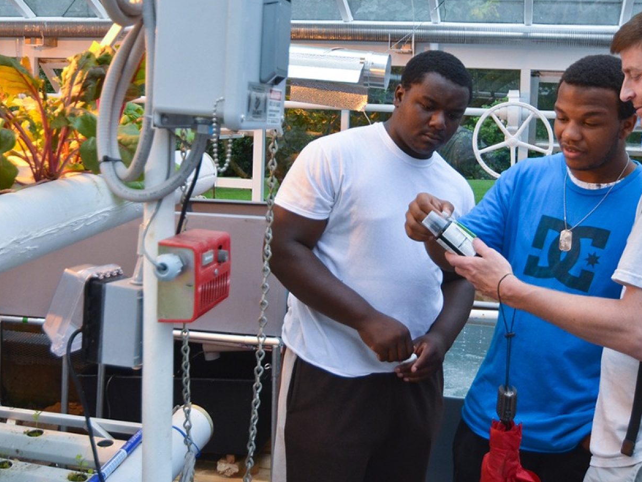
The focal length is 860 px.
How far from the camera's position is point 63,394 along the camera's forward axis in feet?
10.5

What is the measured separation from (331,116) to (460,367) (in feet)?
12.0

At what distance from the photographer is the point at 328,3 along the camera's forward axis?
6.18 m

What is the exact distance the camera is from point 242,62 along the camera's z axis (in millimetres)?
1040

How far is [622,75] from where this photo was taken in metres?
1.79

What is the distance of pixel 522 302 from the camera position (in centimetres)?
146

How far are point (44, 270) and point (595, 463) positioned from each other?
2.40 metres

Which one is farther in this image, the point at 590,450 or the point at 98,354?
the point at 590,450

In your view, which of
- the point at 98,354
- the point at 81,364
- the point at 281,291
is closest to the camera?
the point at 98,354

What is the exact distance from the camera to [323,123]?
21.6 feet

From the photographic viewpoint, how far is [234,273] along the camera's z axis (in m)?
3.04

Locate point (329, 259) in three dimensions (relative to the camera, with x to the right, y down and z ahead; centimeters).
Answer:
(2, 4, 203)

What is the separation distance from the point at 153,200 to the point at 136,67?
190 mm

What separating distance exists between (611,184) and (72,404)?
9.52 ft

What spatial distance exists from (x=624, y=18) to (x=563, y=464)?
4694 mm

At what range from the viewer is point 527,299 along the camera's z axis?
4.74 ft

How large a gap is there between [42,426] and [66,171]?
121cm

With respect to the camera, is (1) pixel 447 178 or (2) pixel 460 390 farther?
(2) pixel 460 390

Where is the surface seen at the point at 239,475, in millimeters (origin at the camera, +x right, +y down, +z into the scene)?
(-323, 931, 3398)

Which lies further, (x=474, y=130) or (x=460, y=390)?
(x=474, y=130)

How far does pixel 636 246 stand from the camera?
1309mm

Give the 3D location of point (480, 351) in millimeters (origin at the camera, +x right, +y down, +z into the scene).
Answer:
(603, 418, 3214)

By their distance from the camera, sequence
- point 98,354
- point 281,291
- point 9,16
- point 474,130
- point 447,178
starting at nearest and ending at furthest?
1. point 98,354
2. point 447,178
3. point 281,291
4. point 474,130
5. point 9,16
